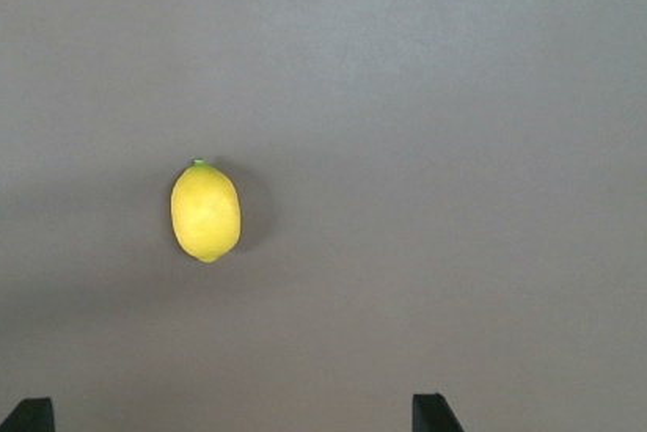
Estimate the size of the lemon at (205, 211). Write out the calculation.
Physical size ≈ 8.9 cm
Opposite edges: (205, 162), (205, 261)
Apparent size = 261 - 162 = 99 px
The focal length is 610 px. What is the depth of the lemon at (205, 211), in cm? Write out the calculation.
Distance from the camera = focal length × physical size / apparent size = 610 × 8.9 / 99 = 54.8 cm
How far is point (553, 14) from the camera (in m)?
0.55
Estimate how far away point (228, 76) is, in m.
0.57
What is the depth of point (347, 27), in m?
0.56
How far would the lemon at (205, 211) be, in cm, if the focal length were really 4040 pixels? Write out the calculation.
Distance from the camera = focal length × physical size / apparent size = 4040 × 8.9 / 99 = 363.2 cm
